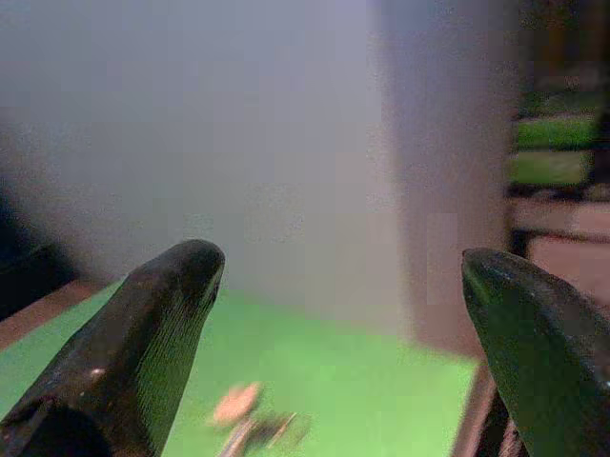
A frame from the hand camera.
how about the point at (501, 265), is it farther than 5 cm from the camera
yes

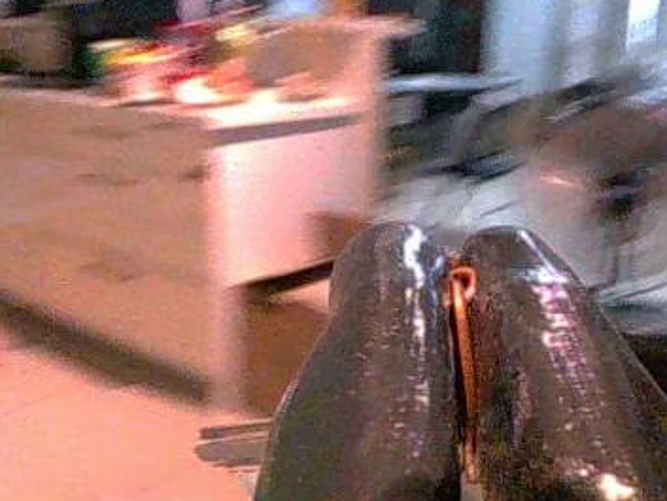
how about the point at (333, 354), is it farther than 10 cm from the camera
no

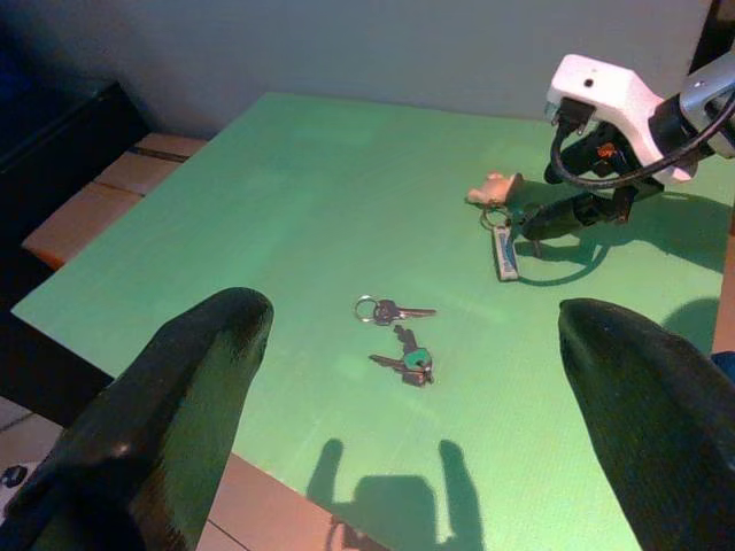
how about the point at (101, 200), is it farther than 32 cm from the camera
yes

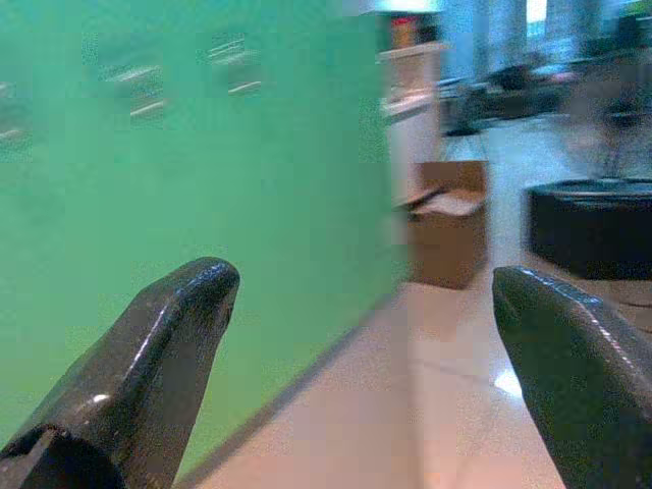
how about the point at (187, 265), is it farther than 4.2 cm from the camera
yes

